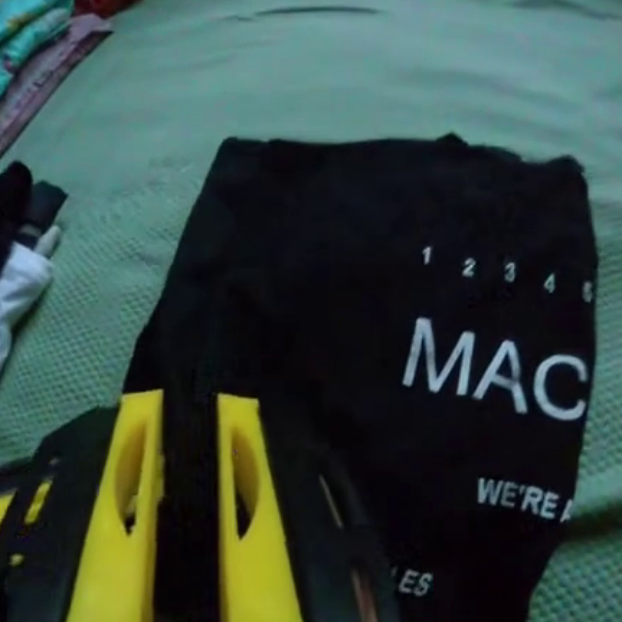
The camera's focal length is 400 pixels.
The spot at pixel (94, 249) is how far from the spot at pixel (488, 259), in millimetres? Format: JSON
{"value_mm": 293}
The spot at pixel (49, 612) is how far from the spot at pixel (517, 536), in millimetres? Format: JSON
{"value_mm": 207}
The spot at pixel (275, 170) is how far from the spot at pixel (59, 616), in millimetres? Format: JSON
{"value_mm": 291}
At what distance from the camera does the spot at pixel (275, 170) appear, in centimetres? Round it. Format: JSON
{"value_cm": 29}
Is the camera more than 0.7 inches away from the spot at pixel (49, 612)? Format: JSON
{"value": true}
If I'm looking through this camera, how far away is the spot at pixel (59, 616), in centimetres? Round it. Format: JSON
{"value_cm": 4}
